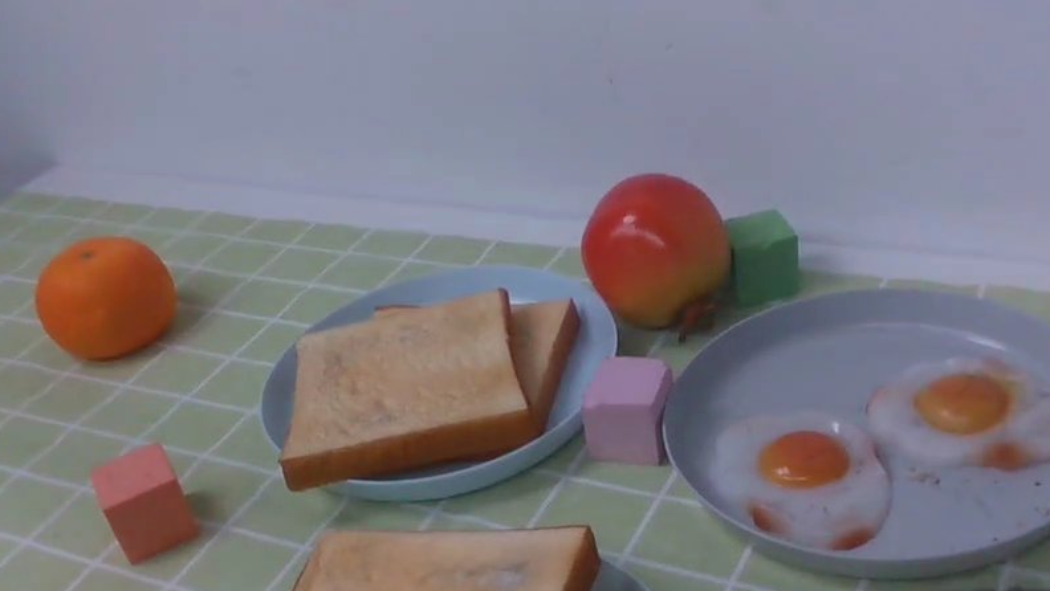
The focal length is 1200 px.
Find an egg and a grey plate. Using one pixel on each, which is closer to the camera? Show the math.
Egg: pixel (798, 475), depth: about 51.1 cm
Grey plate: pixel (805, 359), depth: about 58.4 cm
Compare the depths: 51.1 < 58.4
Closer to the camera: egg
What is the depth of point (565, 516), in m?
0.533
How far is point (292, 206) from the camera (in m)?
0.843
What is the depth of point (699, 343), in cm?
62.0
